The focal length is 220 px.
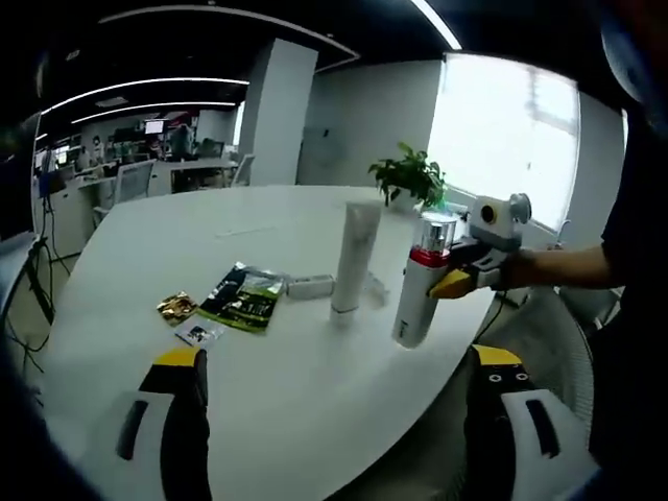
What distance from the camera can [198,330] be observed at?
0.253 metres

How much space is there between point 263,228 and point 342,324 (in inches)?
16.30

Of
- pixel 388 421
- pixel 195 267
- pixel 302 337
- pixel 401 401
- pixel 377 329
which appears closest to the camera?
pixel 388 421

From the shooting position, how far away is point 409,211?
108.2 cm

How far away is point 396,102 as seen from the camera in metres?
2.391

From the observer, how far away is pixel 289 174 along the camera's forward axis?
305.6cm

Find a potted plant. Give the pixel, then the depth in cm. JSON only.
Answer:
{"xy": [409, 176], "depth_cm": 96.9}

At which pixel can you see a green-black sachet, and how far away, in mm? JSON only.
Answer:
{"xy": [245, 297], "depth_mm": 335}

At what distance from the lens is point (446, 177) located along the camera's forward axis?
2.236m

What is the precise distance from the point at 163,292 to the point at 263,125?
2842 millimetres

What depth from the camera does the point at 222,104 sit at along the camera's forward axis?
4397 millimetres

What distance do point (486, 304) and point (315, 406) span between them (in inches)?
17.82

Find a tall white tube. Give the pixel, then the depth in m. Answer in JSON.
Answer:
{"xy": [354, 259], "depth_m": 0.274}

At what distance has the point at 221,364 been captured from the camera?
21.9 cm

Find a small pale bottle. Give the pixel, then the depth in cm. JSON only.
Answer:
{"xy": [310, 285], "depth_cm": 37.0}

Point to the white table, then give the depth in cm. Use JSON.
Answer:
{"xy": [210, 230], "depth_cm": 54.6}

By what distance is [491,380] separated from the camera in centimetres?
6.4

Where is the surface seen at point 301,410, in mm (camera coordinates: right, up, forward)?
(-40, -173, 191)

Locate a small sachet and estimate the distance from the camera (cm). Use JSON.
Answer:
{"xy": [198, 334], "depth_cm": 24.7}

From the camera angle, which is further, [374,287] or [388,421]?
[374,287]

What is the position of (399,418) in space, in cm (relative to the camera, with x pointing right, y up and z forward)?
(7.0, -19.1, 19.3)

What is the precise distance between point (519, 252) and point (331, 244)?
0.450 metres

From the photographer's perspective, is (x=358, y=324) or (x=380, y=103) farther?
(x=380, y=103)
